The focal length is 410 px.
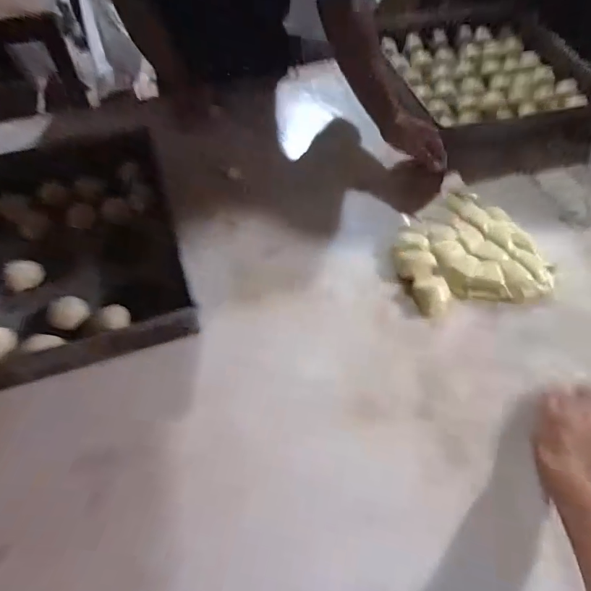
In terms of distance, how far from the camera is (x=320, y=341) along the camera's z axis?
59.4 cm

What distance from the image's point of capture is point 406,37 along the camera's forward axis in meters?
0.967

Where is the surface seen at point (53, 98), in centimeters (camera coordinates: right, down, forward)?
(-96.5, -78.8, 163.6)

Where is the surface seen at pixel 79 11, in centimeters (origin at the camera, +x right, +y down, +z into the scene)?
(-109.2, -143.9, 207.2)

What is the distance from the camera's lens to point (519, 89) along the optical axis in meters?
0.890

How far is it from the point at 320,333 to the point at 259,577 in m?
0.303

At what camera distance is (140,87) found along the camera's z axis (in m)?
2.289

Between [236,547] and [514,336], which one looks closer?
[236,547]

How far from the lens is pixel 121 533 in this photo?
442mm

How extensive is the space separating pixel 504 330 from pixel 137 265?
0.586 meters

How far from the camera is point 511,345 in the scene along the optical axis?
0.568m

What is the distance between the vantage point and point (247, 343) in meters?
0.584

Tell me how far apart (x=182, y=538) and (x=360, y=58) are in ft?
2.493

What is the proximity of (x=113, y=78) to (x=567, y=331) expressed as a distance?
8.312ft

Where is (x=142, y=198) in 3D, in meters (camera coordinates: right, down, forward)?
(-0.259, -0.164, 0.695)

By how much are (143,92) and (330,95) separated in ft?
5.902

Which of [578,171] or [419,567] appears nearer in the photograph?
[419,567]

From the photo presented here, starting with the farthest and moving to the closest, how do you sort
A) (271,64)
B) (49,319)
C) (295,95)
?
1. (271,64)
2. (295,95)
3. (49,319)

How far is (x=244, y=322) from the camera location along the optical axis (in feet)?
1.956

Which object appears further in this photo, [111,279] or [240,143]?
[240,143]

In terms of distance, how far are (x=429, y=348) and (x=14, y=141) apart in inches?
43.78

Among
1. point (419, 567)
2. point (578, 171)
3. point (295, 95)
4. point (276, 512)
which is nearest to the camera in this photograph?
point (419, 567)

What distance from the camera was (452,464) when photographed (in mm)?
471
